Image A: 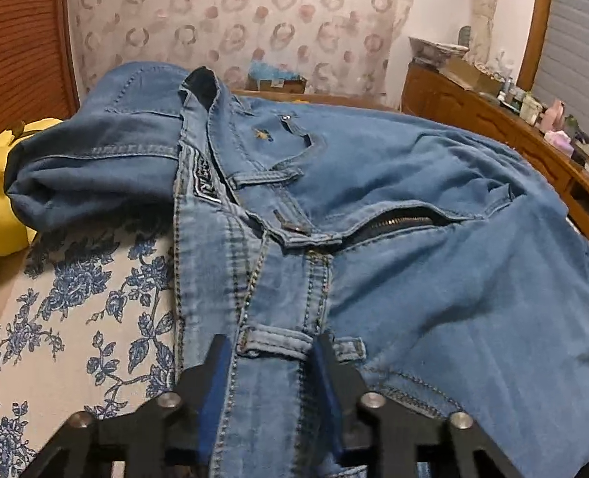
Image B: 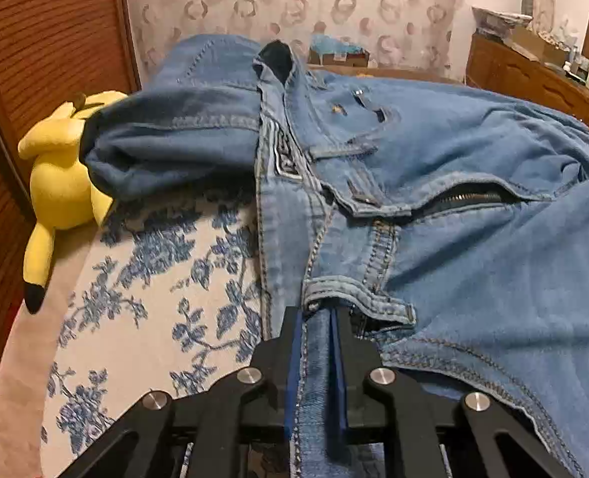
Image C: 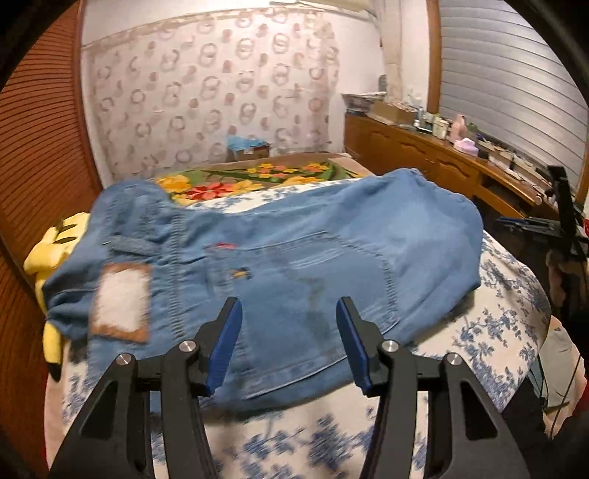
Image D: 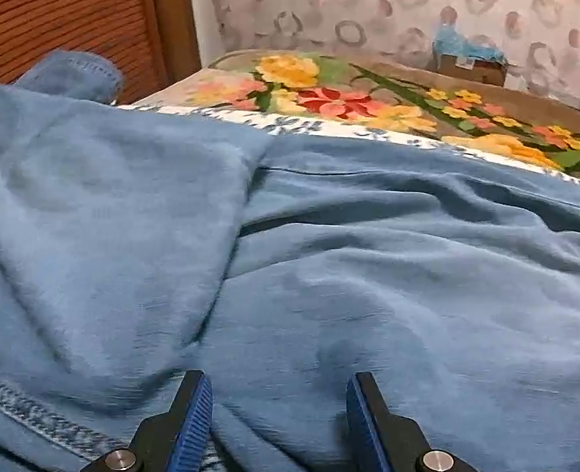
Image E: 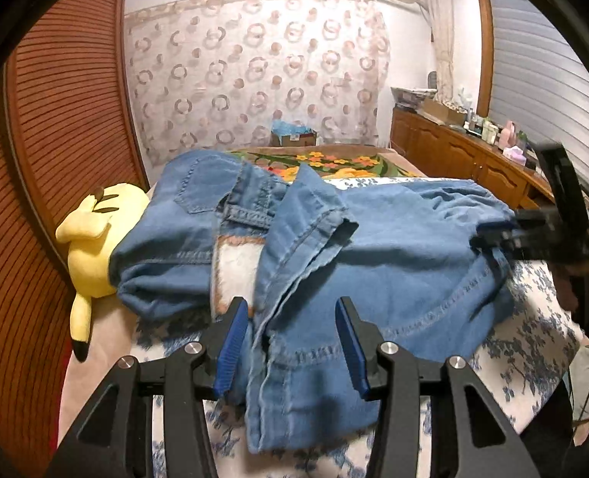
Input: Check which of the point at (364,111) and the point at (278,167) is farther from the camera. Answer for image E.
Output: The point at (364,111)
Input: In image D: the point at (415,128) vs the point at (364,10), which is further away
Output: The point at (364,10)
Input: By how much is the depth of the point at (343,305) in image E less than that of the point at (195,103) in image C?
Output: 132.9 cm
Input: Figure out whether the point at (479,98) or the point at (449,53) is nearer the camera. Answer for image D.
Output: The point at (479,98)
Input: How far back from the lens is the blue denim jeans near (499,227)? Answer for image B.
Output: 15.9 cm
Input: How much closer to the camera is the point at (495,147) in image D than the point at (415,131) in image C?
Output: 42.6 cm
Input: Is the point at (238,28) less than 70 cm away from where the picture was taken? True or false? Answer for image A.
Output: False
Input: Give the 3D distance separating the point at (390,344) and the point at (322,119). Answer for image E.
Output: 203.8 cm
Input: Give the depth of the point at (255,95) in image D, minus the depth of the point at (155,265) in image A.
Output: 92.4 cm
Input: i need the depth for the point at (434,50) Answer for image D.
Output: 163.3 cm
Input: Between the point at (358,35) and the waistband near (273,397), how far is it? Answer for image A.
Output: 213.1 cm
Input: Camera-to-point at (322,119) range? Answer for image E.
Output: 181.5 cm
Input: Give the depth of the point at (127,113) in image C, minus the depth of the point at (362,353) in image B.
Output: 116.1 cm
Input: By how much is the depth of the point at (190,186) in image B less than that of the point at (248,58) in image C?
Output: 112.1 cm
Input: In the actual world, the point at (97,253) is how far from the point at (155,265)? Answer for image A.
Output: 4.4 cm
